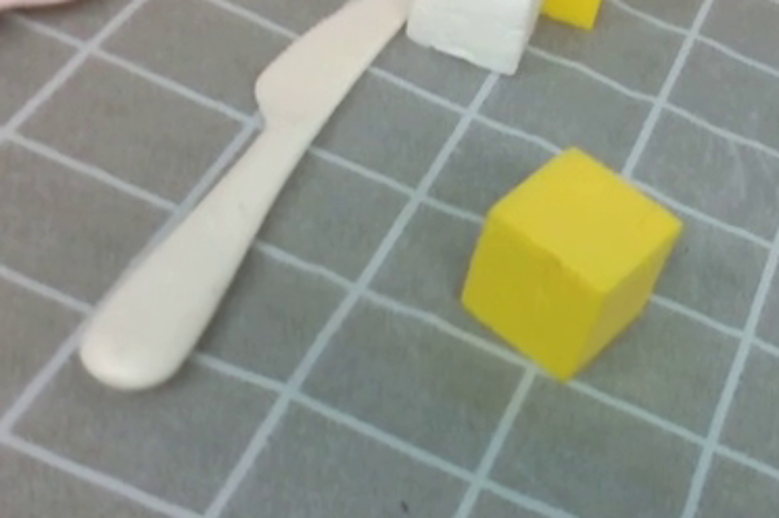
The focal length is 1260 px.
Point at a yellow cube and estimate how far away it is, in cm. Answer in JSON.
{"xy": [575, 247], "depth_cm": 29.5}
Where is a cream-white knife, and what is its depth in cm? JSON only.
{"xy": [147, 326], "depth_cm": 28.5}
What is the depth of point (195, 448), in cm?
28.1
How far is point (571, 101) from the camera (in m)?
0.38
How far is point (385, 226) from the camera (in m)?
0.33
